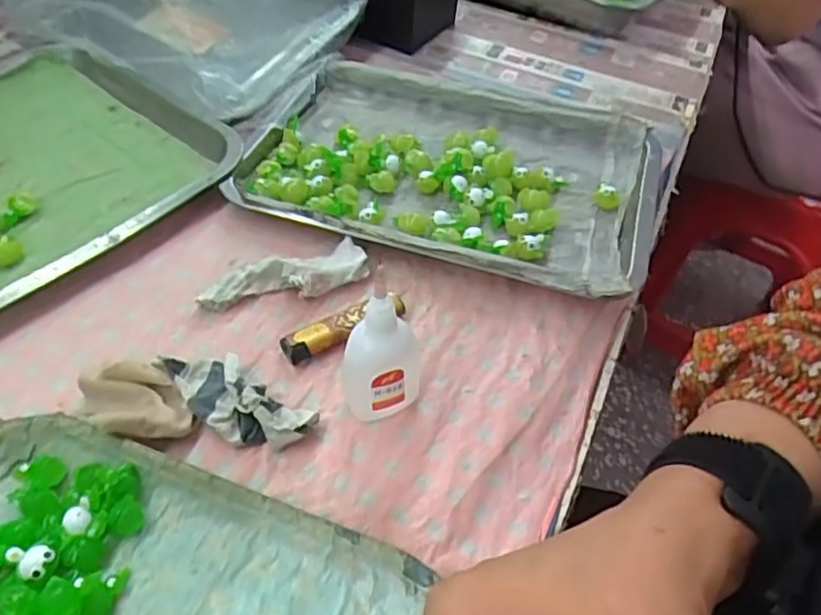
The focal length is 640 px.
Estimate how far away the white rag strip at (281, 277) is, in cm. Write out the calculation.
Endpoints: (195, 300), (368, 256)
True size ≈ 11.6 cm
Size in pixels = √((368 − 195)² + (300 − 256)²) = 179 px
Depth = focal length × true size / size in pixels = 640 × 11.6 / 179 = 41.5 cm
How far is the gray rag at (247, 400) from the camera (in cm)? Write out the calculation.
Endpoints: (158, 356), (287, 445)
True size ≈ 8.7 cm
Size in pixels = √((287 − 158)² + (445 − 356)²) = 157 px
Depth = focal length × true size / size in pixels = 640 × 8.7 / 157 = 35.5 cm
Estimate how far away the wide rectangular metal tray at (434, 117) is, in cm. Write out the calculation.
Endpoints: (252, 145), (653, 247)
True size ≈ 31.6 cm
Size in pixels = √((653 − 252)² + (247 − 145)²) = 414 px
Depth = focal length × true size / size in pixels = 640 × 31.6 / 414 = 48.9 cm
